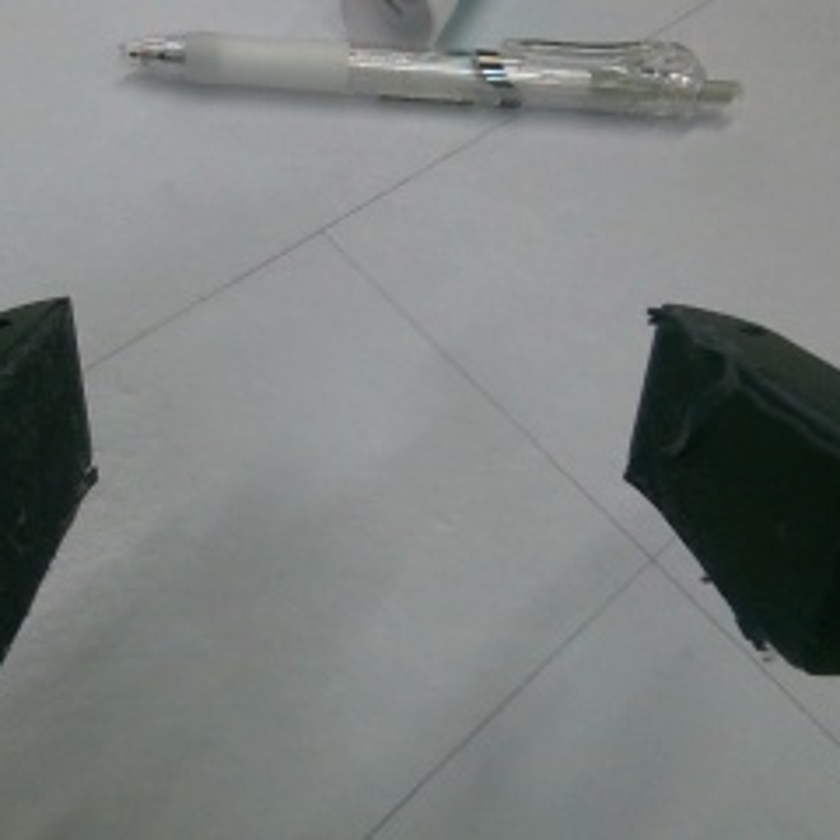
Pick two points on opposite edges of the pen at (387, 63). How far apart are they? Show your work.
Physical size ≈ 14.9 cm
Edges: (124, 49), (735, 83)
Size in the image = √((735 − 124)² + (83 − 49)²) = 612 px
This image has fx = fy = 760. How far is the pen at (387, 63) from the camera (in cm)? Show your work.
Depth = focal length × physical size / size in the image = 760 × 14.9 / 612 = 18.5 cm
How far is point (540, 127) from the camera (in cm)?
18.3
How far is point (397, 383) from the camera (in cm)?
14.8
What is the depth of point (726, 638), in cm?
12.9
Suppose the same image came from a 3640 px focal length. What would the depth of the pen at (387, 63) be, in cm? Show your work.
Depth = focal length × physical size / size in the image = 3640 × 14.9 / 612 = 88.6 cm
